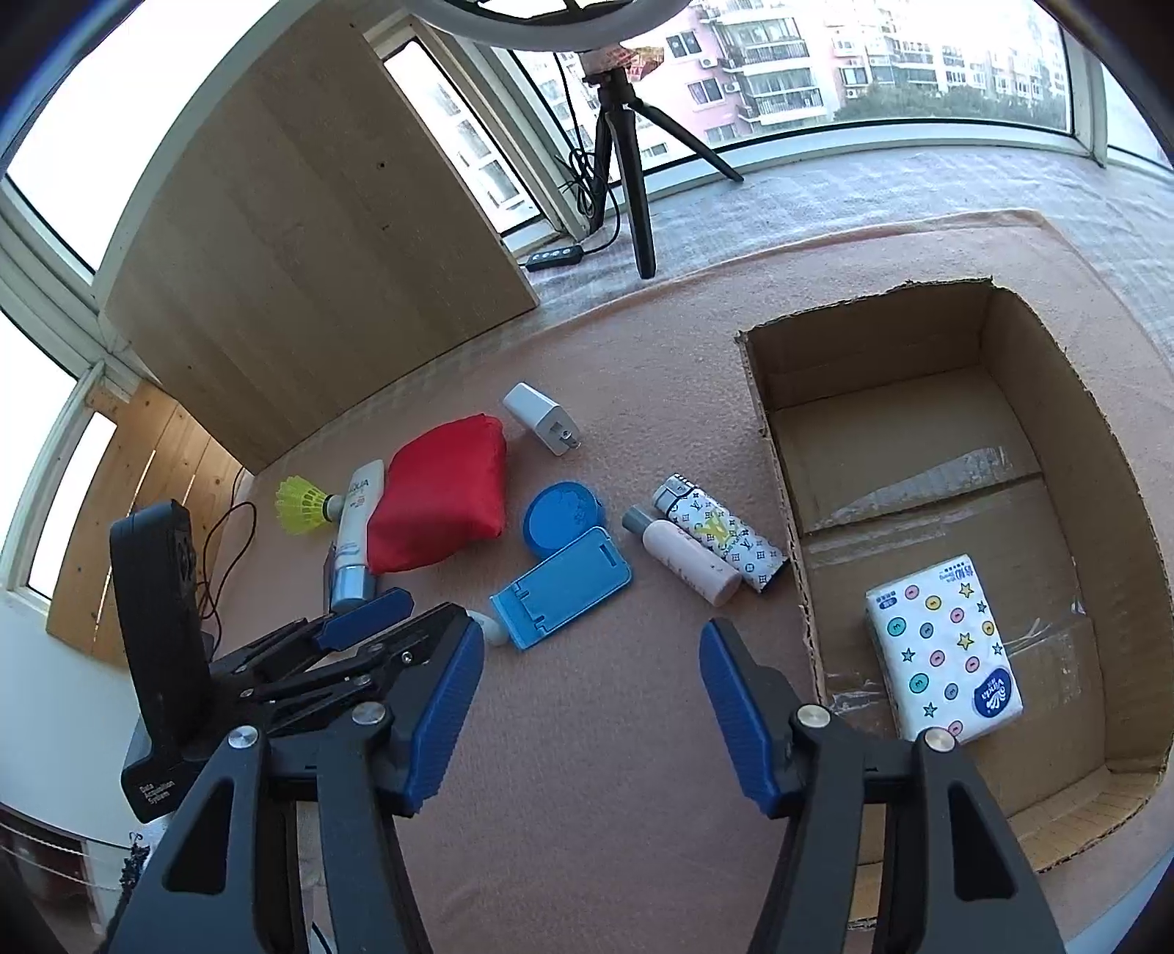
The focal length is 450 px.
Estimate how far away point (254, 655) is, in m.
0.16
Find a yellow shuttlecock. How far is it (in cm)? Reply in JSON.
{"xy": [303, 508], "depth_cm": 37.8}
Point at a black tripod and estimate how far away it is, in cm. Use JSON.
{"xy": [617, 124], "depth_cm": 27.7}
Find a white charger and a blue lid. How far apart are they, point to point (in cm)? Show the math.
White charger: at (536, 412), depth ≈ 28.3 cm
Blue lid: at (564, 511), depth ≈ 26.5 cm
Gap in the image plane ≈ 6.6 cm
Depth gap = 28.3 − 26.5 = 1.8 cm
Straight-line distance = √(gap in the image plane² + depth gap²) = √(6.6² + 1.8²) = 6.8 cm
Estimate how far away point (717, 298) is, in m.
0.31
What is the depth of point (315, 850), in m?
0.24
